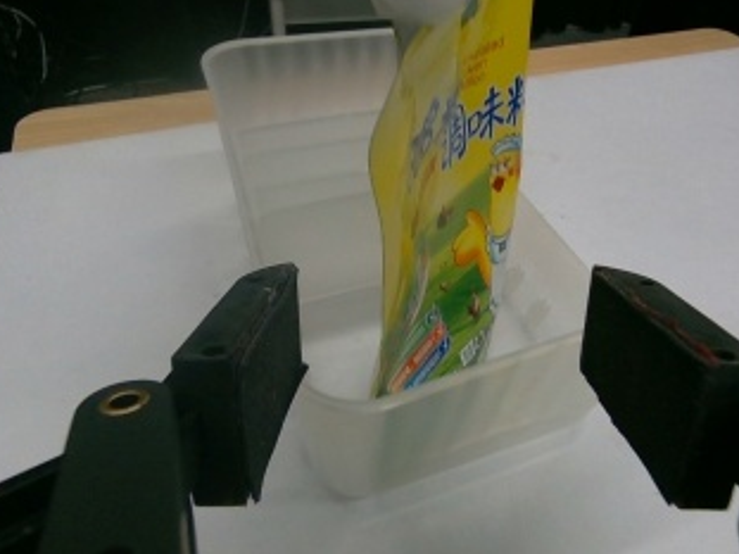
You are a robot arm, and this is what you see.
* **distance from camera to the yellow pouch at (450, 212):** 19.1 centimeters
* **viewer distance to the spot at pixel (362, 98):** 31.8 centimeters
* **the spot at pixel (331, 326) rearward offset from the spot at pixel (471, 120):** 8.5 centimeters
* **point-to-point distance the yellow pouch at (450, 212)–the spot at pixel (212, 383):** 13.7 centimeters
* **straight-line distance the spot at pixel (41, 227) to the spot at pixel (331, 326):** 19.1 centimeters
